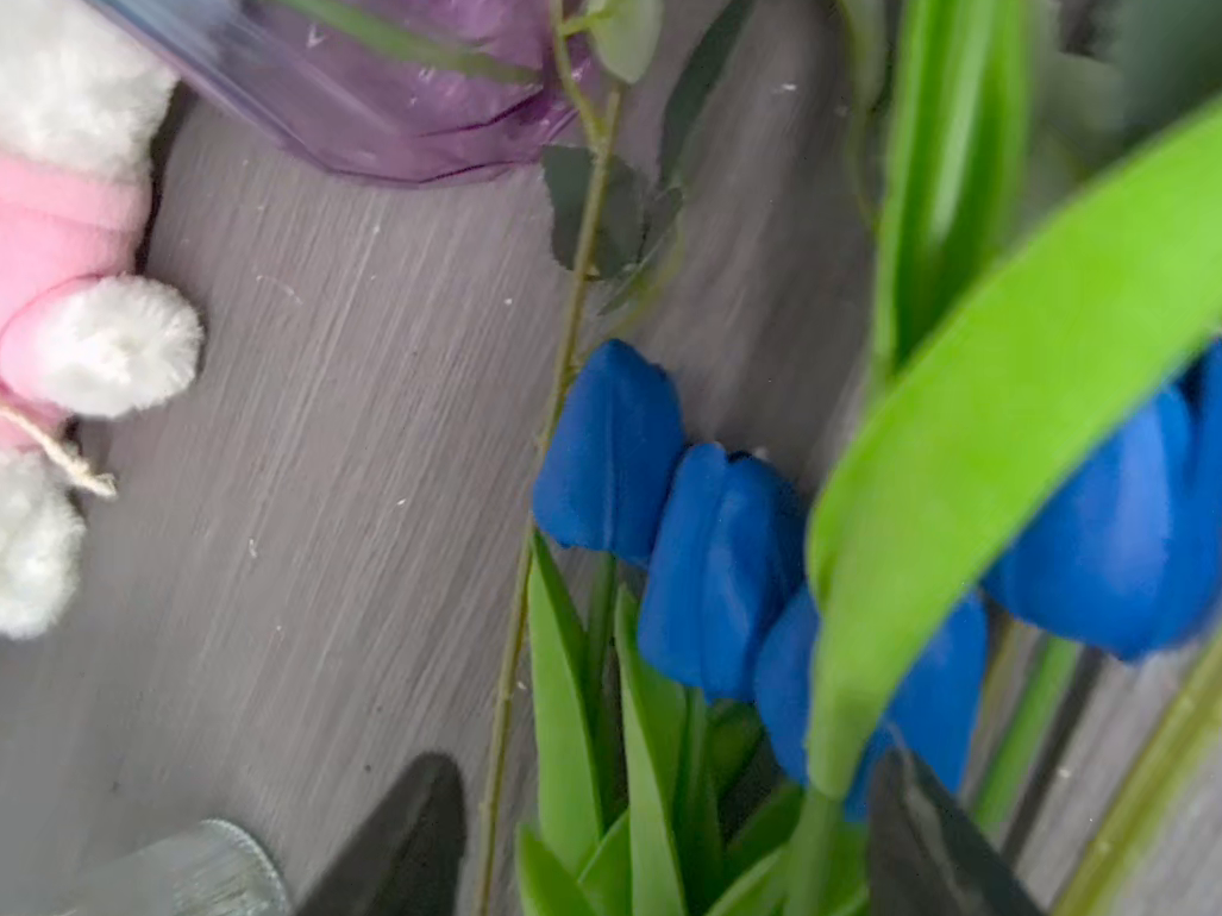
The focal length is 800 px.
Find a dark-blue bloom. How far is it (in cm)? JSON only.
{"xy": [600, 490], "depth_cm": 15.9}
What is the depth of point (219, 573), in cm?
27.4
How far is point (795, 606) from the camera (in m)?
0.128
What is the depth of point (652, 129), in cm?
19.3
